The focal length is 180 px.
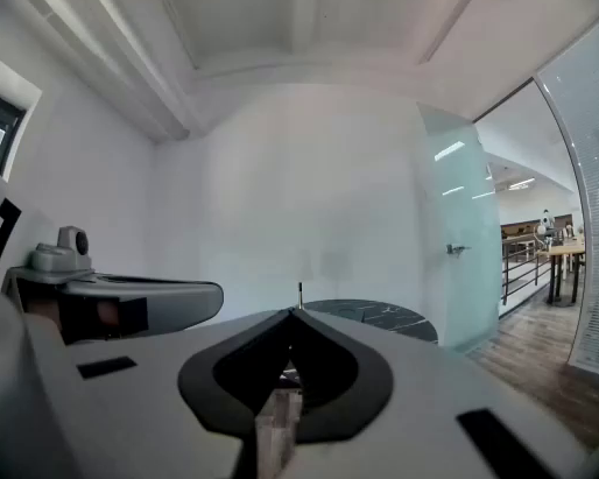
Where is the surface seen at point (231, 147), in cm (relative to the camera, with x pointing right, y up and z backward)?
(-52.9, 70.9, -119.9)

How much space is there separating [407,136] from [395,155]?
24.9 centimetres

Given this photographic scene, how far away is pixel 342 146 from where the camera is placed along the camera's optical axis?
1.225 metres

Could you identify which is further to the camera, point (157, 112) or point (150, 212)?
point (150, 212)

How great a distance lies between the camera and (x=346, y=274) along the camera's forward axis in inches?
47.10

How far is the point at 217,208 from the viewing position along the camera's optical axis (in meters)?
1.182

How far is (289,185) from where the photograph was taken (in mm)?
1203

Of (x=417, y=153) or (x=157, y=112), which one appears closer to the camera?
(x=157, y=112)

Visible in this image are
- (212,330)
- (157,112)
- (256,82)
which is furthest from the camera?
(256,82)

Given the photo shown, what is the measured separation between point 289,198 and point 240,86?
3.972 feet

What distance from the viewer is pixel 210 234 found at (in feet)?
3.856

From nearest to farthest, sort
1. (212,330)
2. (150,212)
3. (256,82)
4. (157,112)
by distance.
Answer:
1. (212,330)
2. (157,112)
3. (150,212)
4. (256,82)

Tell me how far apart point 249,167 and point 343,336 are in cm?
132.0

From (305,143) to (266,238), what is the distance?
76.8 centimetres

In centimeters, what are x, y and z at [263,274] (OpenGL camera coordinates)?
(-24.0, -24.0, -117.6)

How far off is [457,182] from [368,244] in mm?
1056

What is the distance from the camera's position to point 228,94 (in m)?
1.223

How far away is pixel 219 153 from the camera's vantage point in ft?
3.920

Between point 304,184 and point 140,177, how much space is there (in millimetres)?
1339

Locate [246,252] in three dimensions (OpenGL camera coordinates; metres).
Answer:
(-0.363, -0.091, -1.179)

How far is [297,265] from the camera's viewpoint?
2.949 ft

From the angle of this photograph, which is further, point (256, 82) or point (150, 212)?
point (256, 82)

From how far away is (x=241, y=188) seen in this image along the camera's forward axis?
119.1 centimetres
